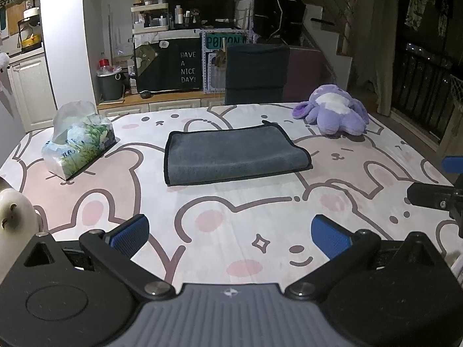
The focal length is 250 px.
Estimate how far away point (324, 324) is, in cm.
4.5
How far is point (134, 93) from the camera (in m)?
2.183
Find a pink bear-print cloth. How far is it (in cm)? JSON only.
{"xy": [231, 215], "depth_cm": 39.8}
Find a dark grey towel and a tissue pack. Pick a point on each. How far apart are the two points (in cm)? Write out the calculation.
Dark grey towel: pixel (235, 153), depth ≈ 52.8 cm
Tissue pack: pixel (76, 141), depth ≈ 45.2 cm
Offset in the image plane ≈ 33.9 cm
Depth offset = 52.8 - 45.2 = 7.6 cm
Total distance = √(offset in the image plane² + depth offset²) = √(33.9² + 7.6²) = 34.7 cm
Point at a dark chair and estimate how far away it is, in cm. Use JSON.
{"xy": [257, 73], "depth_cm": 132.9}
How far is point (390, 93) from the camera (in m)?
2.533
